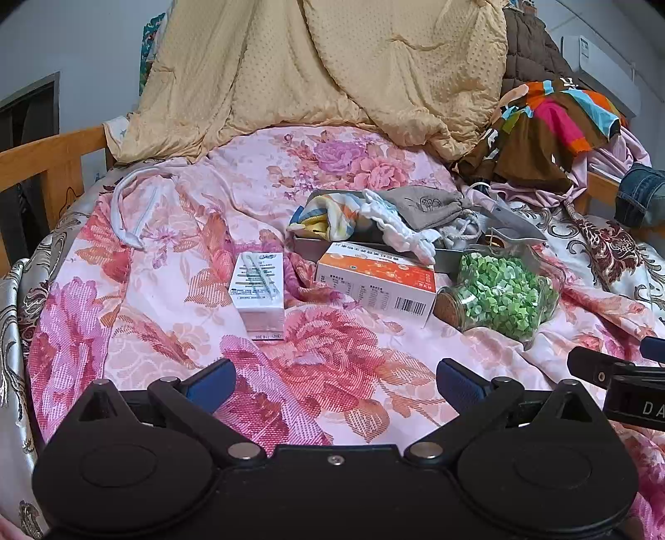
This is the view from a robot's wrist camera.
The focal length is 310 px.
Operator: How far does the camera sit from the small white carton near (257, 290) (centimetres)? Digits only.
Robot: 26.9
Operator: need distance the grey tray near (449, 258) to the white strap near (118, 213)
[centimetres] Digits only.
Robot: 38.1
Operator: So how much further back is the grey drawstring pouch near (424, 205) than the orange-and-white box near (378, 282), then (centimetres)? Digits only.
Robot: 8.1
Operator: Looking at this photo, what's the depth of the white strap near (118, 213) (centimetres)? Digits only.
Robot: 25.3
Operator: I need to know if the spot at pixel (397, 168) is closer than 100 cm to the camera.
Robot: yep
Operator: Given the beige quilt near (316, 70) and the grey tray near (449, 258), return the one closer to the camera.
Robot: grey tray
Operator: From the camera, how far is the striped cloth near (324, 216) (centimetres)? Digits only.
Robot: 38.3
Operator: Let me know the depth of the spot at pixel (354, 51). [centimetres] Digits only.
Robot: 78.7
